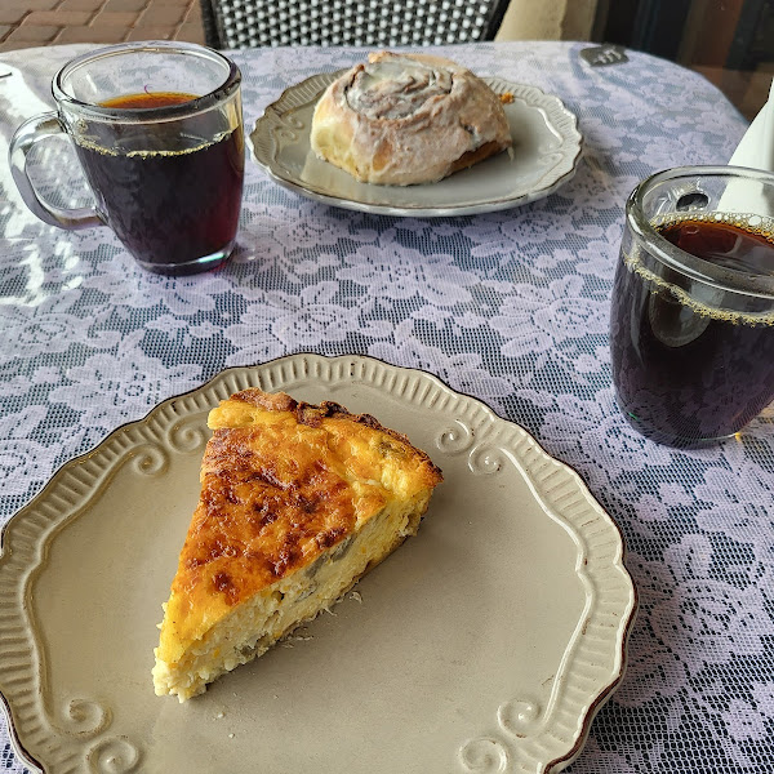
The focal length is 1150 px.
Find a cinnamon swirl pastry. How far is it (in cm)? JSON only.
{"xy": [406, 119], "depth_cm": 62.2}
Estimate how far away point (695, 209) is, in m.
0.509
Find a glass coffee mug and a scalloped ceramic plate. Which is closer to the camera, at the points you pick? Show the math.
Glass coffee mug: pixel (148, 150), depth: about 54.0 cm
Scalloped ceramic plate: pixel (439, 199), depth: about 62.0 cm
Compare the depths: 54.0 < 62.0
Closer: glass coffee mug
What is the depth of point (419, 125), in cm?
62.3
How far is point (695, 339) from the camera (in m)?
0.481
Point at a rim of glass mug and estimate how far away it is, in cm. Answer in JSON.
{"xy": [148, 111], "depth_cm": 52.6}
